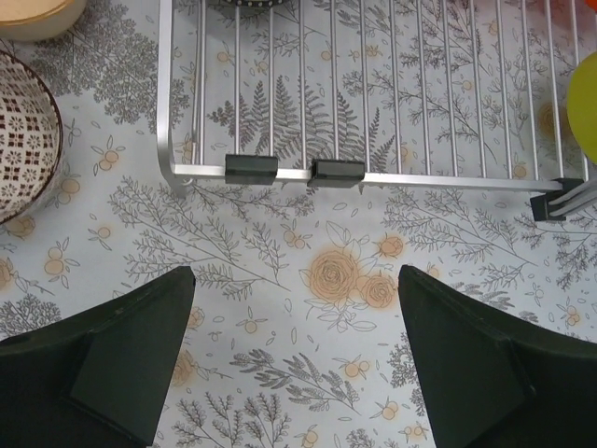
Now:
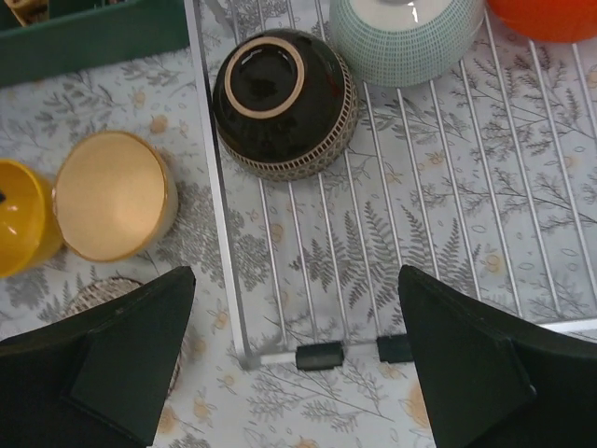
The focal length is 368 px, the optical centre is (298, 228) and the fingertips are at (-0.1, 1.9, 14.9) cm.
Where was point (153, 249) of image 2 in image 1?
[27, 57]
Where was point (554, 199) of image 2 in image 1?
[455, 112]
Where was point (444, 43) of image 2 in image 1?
out of view
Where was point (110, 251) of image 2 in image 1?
out of view
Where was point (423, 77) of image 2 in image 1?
out of view
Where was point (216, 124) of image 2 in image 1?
out of view
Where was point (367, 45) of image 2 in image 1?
out of view
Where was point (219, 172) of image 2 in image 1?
out of view
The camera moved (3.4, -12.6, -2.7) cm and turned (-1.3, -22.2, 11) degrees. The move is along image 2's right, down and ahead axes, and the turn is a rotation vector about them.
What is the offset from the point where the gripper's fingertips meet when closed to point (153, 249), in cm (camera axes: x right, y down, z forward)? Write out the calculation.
In image 1: (27, 57)
Lens distortion: small
Without the rotation = (27, 57) rotated by (1.3, 22.2, -11) degrees = (181, 112)
Disparity in y = 112 - 249 = -137 px
Pixels from centre = 112 - 228 = -116 px
Depth = (focal length * move down - pixels from centre * move ahead) / disparity = (368 * (-12.6) - (-116) * (-2.7)) / (-137) = (-4636.8 - 313.2) / (-137) = -4950 / (-137) = 36.1 cm
Right of the camera ~ -14.4 cm
Down from the camera ~ 2.1 cm
From the fingertips = (right, down, depth) - fingertips = (-14.4, 2.1, 36.1) - (-0.1, 1.9, 14.9) = (-14.3, 0.2, 21.2) cm
Between the fingers? no
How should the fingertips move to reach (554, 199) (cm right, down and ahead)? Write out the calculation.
In image 1: (455, 112)
Lens distortion: small
Without the rotation = (455, 112) rotated by (1.3, 22.2, -11) degrees = (633, 15)
Disparity in y = 15 - 199 = -184 px
Pixels from centre = 15 - 228 = -213 px
Depth = (focal length * move down - pixels from centre * move ahead) / disparity = (368 * (-12.6) - (-213) * (-2.7)) / (-184) = (-4636.8 - 575.1) / (-184) = -5211.9 / (-184) = 28.3 cm
Right of the camera ~ 19.9 cm
Down from the camera ~ -2.3 cm
From the fingertips = (right, down, depth) - fingertips = (19.9, -2.3, 28.3) - (-0.1, 1.9, 14.9) = (20.0, -4.2, 13.4) cm
Between the fingers? no
